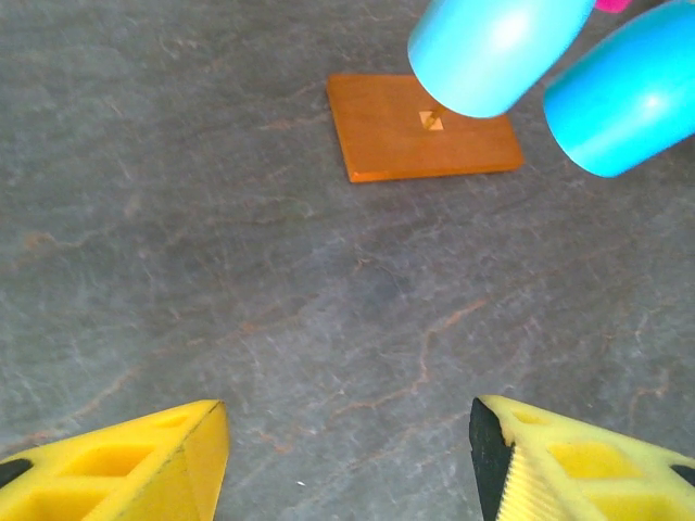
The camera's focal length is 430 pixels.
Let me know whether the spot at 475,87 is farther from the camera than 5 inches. Yes
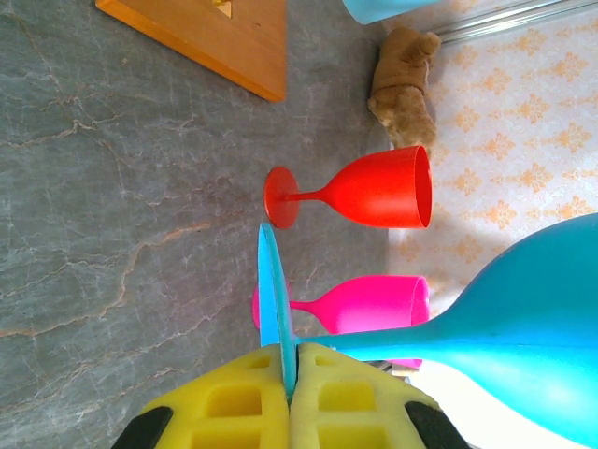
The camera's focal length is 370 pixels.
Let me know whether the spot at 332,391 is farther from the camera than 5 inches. No
